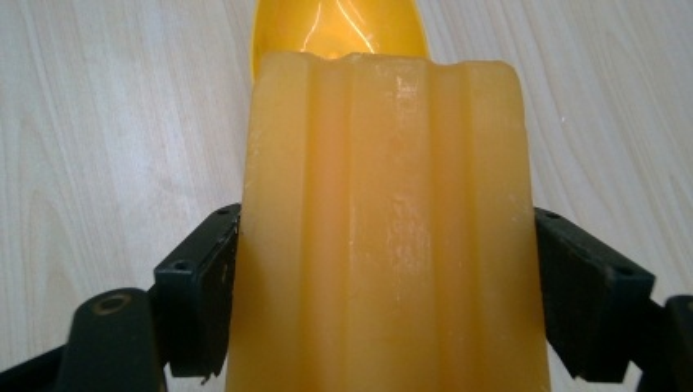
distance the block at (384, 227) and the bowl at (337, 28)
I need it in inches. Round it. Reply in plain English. I get 6 inches.
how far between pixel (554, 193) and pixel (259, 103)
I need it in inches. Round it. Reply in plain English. It's about 8 inches.
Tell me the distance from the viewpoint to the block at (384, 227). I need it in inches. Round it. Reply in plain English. Depth: 3 inches.
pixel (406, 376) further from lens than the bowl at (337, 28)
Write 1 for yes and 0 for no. 0
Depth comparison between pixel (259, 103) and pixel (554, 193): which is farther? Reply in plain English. Farther: pixel (554, 193)
